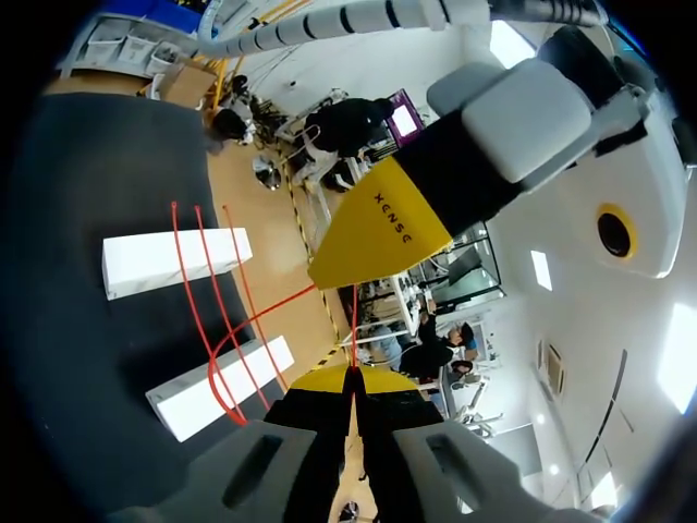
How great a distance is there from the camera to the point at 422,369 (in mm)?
2050

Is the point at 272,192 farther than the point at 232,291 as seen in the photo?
Yes

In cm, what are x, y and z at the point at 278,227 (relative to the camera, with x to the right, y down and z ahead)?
(-64.7, -33.6, 185.9)

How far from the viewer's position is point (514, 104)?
0.04 metres

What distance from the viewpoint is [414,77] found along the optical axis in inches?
94.34

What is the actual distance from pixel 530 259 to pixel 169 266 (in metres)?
4.30

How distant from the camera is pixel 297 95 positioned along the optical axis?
7.206 ft

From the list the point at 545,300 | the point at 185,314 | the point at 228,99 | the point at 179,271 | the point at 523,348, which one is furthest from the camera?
the point at 523,348

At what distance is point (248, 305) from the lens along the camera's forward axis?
1353 millimetres

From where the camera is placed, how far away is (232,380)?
0.28 m

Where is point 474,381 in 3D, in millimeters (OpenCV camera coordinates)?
(1355, 1301, 2108)

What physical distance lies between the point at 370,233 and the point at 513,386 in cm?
550.6

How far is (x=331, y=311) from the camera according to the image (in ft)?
7.21

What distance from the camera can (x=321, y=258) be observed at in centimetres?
7.4

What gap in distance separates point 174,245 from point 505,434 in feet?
20.52

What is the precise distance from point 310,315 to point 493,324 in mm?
3798

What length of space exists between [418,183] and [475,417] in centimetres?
334.3

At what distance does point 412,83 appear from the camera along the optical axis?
252.8 centimetres

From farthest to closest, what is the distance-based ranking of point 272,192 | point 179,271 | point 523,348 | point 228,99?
1. point 523,348
2. point 272,192
3. point 228,99
4. point 179,271

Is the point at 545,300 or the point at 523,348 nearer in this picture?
the point at 545,300

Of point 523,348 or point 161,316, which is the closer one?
point 161,316

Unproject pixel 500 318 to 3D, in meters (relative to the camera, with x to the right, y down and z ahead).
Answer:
(2.913, 1.036, 3.841)

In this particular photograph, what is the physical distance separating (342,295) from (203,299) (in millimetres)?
2077
